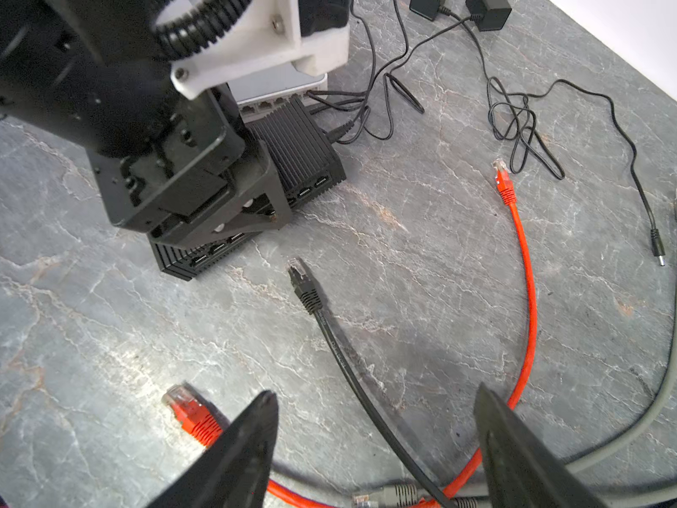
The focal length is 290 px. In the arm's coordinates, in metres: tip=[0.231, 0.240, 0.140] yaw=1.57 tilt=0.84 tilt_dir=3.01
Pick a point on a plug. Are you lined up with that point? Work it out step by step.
Plug: pixel (301, 281)
Where the gripper would land if lowered straight down: (349, 382)
Gap right in the image ≈ -0.038 m
Gap up in the image ≈ 0.068 m
Image right, in the arm's axes = (cos(yaw), sin(yaw)) = (cos(1.57), sin(1.57)) = (0.001, 1.000)
Image up, in the arm's axes = (-sin(yaw), cos(yaw)) = (-1.000, 0.001)
Move = gap right · image right + gap up · image up = -0.038 · (0.001, 1.000) + 0.068 · (-1.000, 0.001) = (-0.068, -0.038) m
Goal = tip + move = (0.231, 0.240) + (-0.068, -0.038) = (0.163, 0.202) m
Length of the move = √((-0.068)² + (-0.038)²) = 0.078 m
Lined up (within 0.02 m)? 0.078 ≥ 0.02, so no
